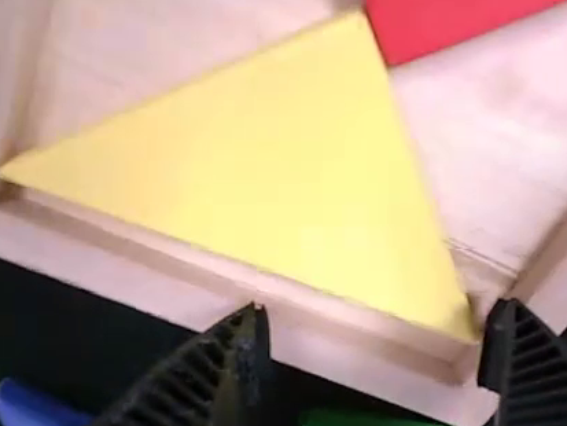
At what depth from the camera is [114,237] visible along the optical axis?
0.133 metres

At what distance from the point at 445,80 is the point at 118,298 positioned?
0.263 ft

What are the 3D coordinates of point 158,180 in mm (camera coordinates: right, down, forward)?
(-24, -6, 124)

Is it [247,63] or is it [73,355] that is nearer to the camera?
[247,63]

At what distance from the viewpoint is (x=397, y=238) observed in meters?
0.126

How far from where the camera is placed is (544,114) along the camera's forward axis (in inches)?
4.57

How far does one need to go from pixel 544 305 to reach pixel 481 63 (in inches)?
2.10

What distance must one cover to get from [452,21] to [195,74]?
0.152 feet

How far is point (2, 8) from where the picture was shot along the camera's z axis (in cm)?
11.0

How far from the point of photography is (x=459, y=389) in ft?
0.454

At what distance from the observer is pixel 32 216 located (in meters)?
0.129

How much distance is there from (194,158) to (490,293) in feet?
0.227

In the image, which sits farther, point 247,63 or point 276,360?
point 276,360

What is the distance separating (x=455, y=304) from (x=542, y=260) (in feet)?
0.067

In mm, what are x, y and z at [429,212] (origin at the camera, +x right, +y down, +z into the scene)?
(29, 0, 123)

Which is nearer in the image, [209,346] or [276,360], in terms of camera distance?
[209,346]

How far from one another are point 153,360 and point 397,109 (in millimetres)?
78

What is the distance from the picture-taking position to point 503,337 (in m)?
0.108

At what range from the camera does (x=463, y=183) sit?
12.3 centimetres

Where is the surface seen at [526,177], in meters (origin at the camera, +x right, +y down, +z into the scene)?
(0.048, -0.007, 0.122)

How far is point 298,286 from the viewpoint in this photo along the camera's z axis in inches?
5.36
